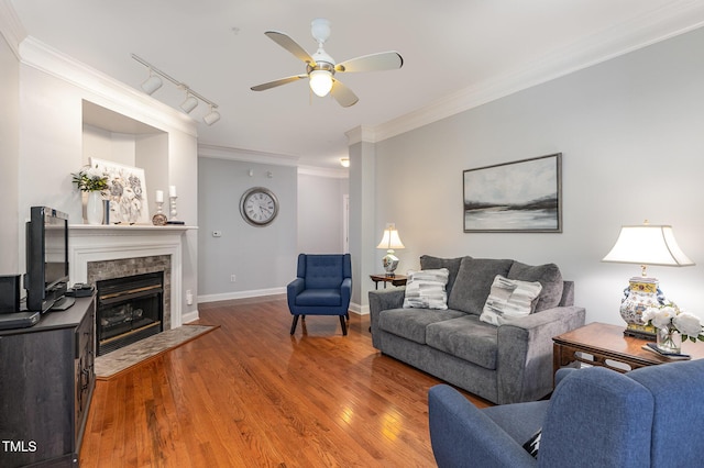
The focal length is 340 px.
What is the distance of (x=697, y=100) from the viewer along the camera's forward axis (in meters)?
2.20

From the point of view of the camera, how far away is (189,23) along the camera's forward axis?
7.89ft

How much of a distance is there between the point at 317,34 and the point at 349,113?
202 cm

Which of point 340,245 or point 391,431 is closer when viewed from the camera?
point 391,431

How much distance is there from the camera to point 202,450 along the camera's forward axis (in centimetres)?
189

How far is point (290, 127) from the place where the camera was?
4840mm

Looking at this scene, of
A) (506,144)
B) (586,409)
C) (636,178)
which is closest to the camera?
(586,409)

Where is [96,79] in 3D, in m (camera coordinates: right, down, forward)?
(-2.44, -1.47, 3.25)

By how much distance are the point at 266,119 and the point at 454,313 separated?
3328mm

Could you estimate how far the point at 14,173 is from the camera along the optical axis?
2604mm

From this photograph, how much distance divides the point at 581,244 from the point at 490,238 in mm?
847

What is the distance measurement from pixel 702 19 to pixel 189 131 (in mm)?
5072

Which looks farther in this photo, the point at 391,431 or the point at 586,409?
the point at 391,431

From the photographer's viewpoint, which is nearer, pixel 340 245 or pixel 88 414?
pixel 88 414

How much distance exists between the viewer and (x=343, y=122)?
4.61 m

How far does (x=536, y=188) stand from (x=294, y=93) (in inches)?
102

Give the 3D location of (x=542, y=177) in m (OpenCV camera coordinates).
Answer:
(1.69, -0.50, 3.01)

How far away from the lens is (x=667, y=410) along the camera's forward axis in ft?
2.34

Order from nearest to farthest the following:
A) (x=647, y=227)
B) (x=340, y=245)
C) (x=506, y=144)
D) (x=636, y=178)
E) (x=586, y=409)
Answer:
(x=586, y=409), (x=647, y=227), (x=636, y=178), (x=506, y=144), (x=340, y=245)

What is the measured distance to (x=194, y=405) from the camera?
7.81ft

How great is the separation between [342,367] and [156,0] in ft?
10.1

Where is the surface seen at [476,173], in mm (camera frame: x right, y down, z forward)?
(1312, -641, 3578)

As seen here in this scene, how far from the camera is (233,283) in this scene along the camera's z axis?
616cm
